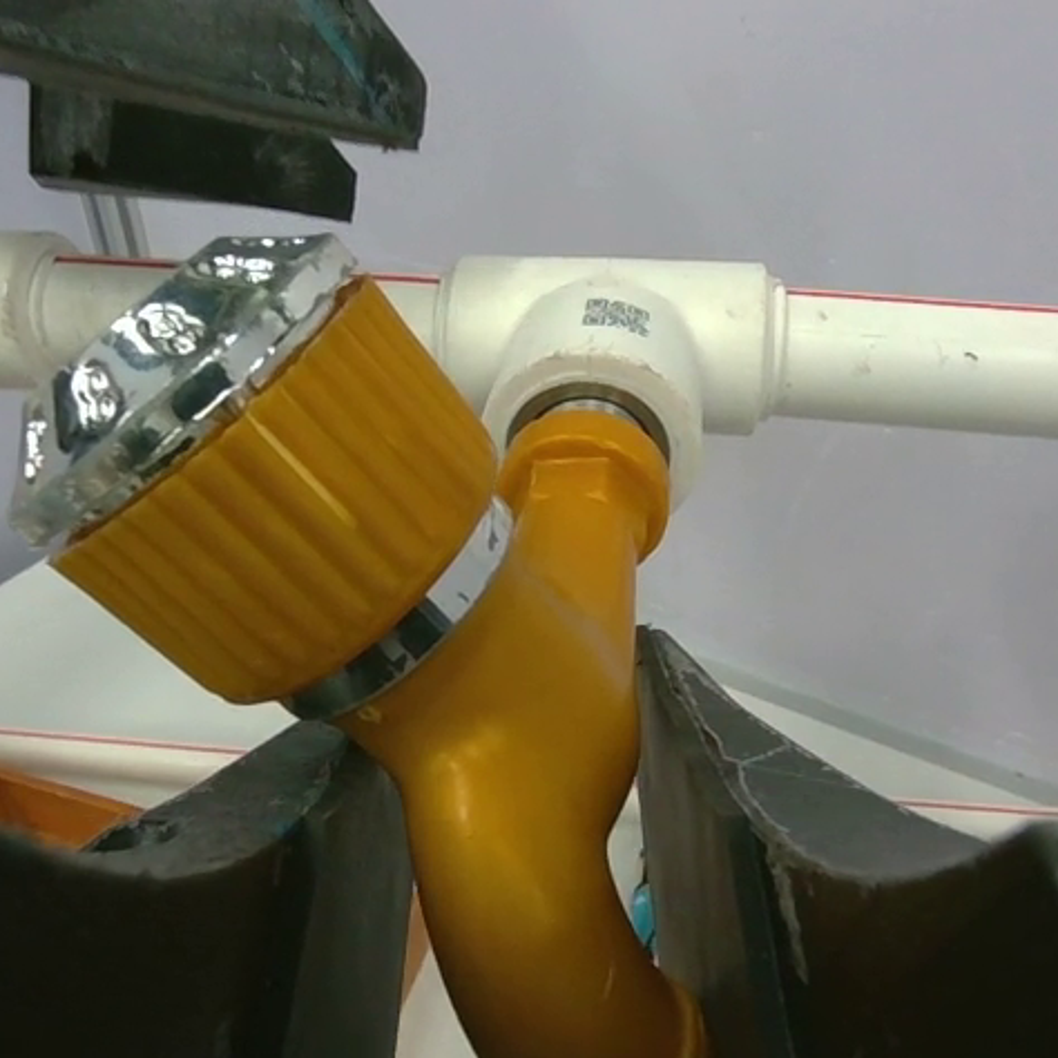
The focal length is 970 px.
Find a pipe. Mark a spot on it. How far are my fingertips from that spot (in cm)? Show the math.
Where the fingertips would meet: pixel (529, 648), depth: about 15.0 cm
Pipe: pixel (967, 367), depth: about 18.2 cm
Ahead = object depth - fingertip depth = 18.2 - 15.0 = 3.2 cm
Right of the fingertips: about 8.3 cm
Down from the fingertips: about -4.9 cm
Straight-line distance = sqrt(ahead^2 + right^2 + down^2) = sqrt(3.2^2 + 8.3^2 + (-4.9)^2) = 10.2 cm
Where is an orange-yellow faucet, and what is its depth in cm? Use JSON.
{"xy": [376, 579], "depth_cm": 7.9}
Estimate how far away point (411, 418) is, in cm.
7.9
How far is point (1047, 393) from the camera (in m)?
0.182
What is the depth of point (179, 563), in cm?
7.6
